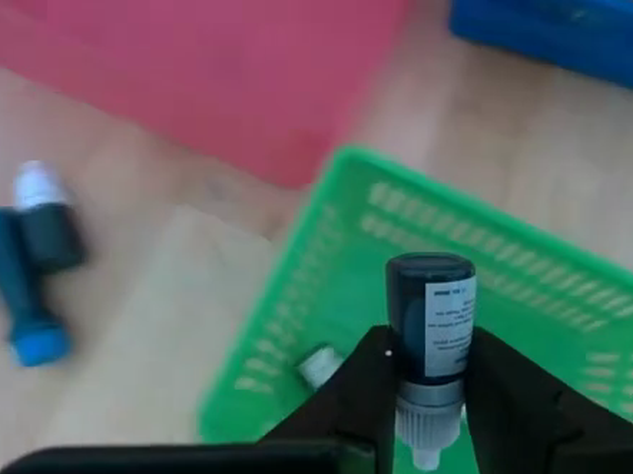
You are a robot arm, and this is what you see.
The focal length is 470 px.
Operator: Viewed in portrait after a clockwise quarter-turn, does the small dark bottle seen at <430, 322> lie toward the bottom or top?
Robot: Bottom.
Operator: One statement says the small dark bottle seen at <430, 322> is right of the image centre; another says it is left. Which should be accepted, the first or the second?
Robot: The first.
